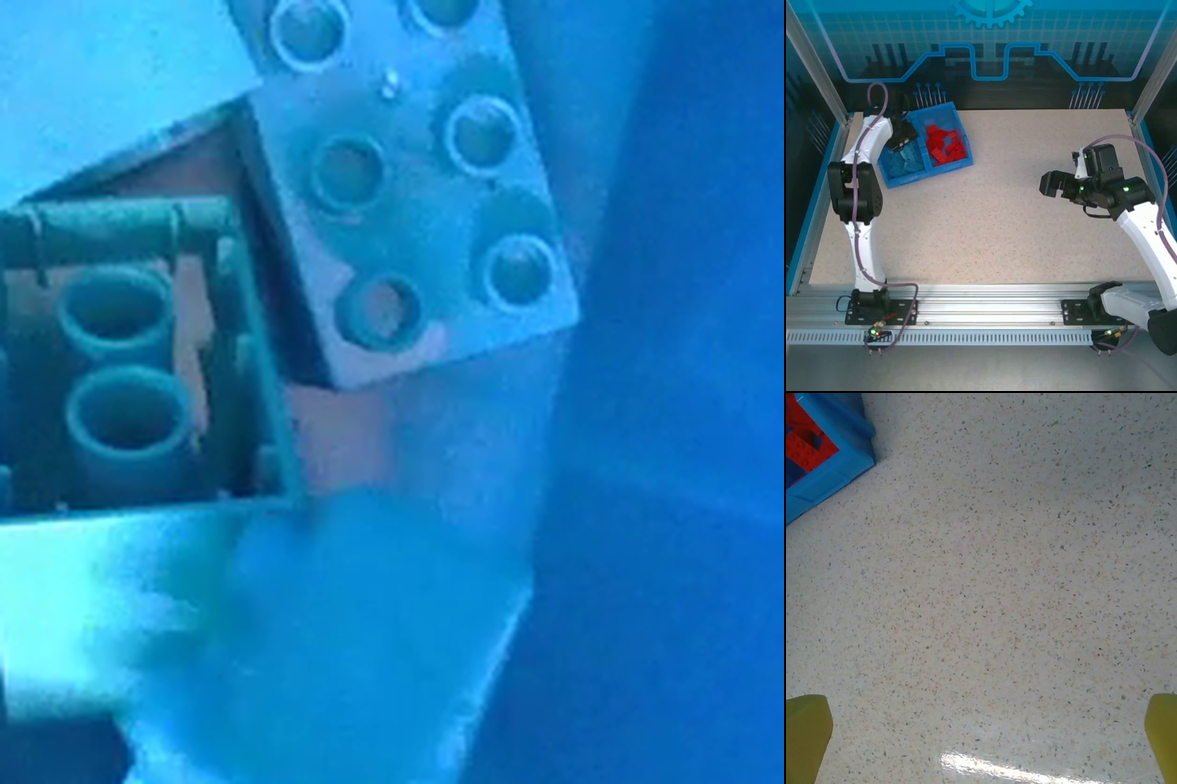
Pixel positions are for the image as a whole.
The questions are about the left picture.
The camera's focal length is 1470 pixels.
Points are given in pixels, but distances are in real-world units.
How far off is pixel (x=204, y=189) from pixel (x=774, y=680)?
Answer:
87 mm.
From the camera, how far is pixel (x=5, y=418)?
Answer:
151 mm.
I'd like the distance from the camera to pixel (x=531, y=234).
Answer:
171 mm.
